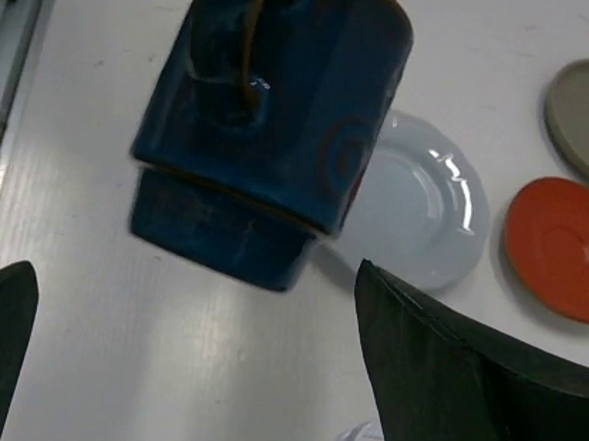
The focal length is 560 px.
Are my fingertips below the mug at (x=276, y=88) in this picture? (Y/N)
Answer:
Y.
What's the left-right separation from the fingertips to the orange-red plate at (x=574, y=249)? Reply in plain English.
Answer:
Something like 285 millimeters to the right.
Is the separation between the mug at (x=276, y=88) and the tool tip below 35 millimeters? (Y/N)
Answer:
N
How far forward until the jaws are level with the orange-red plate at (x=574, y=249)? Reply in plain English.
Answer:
173 millimeters ahead.
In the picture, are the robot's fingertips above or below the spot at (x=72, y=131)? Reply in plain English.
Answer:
In the picture, the robot's fingertips are below the spot at (x=72, y=131).
